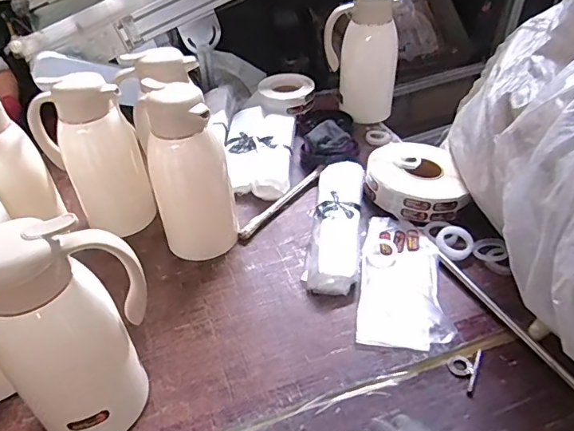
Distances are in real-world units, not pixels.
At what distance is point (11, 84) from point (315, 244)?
3.768 feet

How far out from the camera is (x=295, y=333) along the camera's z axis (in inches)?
27.04

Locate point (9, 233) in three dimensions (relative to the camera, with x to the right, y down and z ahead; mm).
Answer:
(-270, 17, 441)

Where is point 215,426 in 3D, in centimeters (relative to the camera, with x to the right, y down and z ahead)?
(-9.0, 26.6, 57.9)

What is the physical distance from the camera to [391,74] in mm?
1173

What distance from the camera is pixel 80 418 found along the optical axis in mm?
522

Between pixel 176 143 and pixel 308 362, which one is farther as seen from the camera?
pixel 176 143

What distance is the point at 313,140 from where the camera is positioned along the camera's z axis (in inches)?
40.91

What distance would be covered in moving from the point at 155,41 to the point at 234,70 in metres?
1.10

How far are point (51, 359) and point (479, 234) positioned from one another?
0.69 meters

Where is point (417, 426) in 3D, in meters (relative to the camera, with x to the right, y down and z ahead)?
(0.130, 0.211, 0.469)

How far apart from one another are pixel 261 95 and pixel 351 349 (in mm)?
726

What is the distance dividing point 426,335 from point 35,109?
0.73 metres

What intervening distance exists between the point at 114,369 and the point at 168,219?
0.980 ft

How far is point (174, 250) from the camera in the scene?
82.2 centimetres

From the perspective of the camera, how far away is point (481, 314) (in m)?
0.71

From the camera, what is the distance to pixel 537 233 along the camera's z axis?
1.887 feet

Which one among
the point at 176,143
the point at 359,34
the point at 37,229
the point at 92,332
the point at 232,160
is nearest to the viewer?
the point at 37,229

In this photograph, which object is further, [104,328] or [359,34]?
[359,34]

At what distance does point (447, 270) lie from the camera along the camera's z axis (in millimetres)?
770

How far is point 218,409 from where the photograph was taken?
596mm

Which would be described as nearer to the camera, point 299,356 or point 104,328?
point 104,328

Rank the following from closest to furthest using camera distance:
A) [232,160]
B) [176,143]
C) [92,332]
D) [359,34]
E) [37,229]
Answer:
[37,229] → [92,332] → [176,143] → [232,160] → [359,34]
